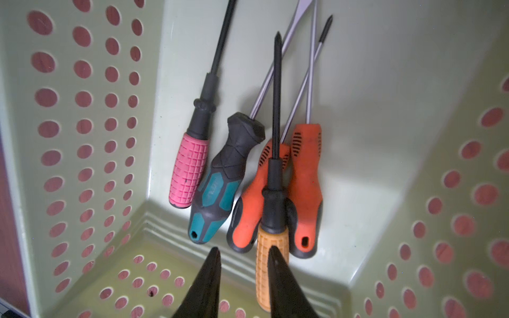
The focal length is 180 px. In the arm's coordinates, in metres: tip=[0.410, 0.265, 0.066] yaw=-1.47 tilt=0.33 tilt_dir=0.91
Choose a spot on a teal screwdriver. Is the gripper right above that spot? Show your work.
Teal screwdriver: pixel (213, 199)
Going straight down, the gripper lands at: (255, 237)
Gap right in the picture ≈ -0.033 m
Gap up in the picture ≈ 0.015 m
Picture right, in the arm's axes = (cos(yaw), sin(yaw)) = (cos(-1.47), sin(-1.47)) = (0.101, -0.995)
Picture up, in the arm's axes = (-sin(yaw), cos(yaw)) = (0.995, 0.101)
Move = gap right × picture right + gap up × picture up = -0.033 × (0.101, -0.995) + 0.015 × (0.995, 0.101) = (0.012, 0.034) m
Target = tip + move = (0.410, 0.265) + (0.012, 0.034) = (0.422, 0.299) m
Length of the move = √(0.012² + 0.034²) = 0.036 m
Lined up (within 0.02 m)? 0.036 ≥ 0.02, so no
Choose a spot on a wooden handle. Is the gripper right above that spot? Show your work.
Wooden handle: pixel (262, 272)
Going straight down, the gripper lands at: (255, 237)
Gap right in the picture ≈ 0.006 m
Gap up in the picture ≈ -0.019 m
Picture right, in the arm's axes = (cos(yaw), sin(yaw)) = (cos(-1.47), sin(-1.47)) = (0.101, -0.995)
Picture up, in the arm's axes = (-sin(yaw), cos(yaw)) = (0.995, 0.101)
Move = gap right × picture right + gap up × picture up = 0.006 × (0.101, -0.995) + (-0.019) × (0.995, 0.101) = (-0.018, -0.008) m
Target = tip + move = (0.410, 0.265) + (-0.018, -0.008) = (0.392, 0.257) m
Length of the move = √((-0.018)² + (-0.008)²) = 0.01970 m
Lined up (within 0.02 m)? 0.01970 < 0.02, so yes
